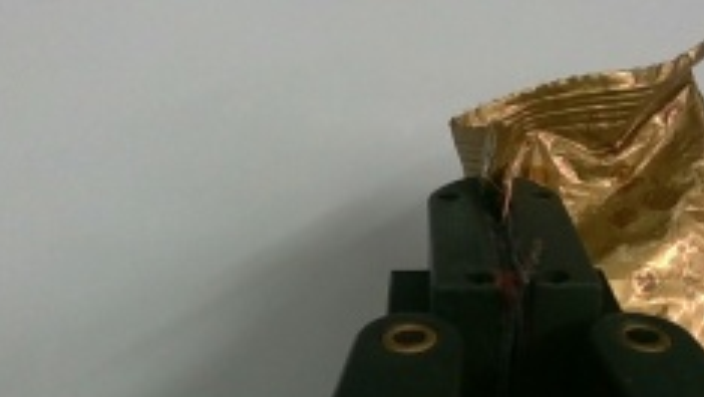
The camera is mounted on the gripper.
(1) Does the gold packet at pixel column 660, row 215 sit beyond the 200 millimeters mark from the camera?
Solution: Nope
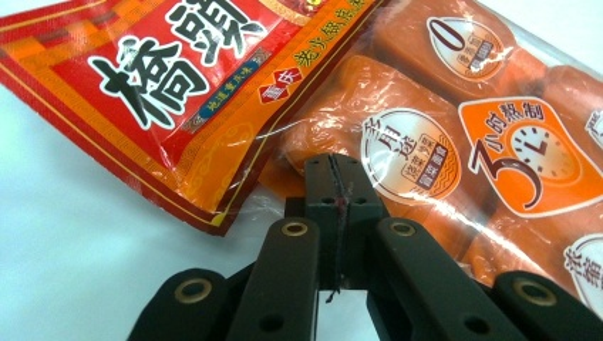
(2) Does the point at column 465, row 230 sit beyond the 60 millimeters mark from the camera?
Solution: Yep
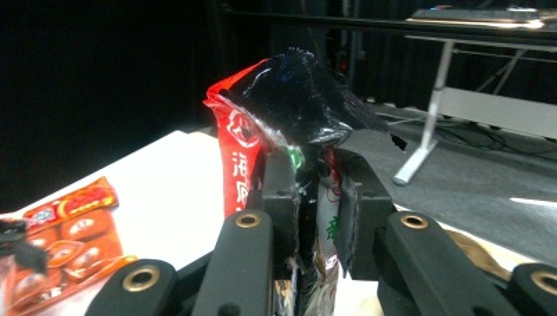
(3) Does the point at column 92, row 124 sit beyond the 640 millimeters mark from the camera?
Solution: Yep
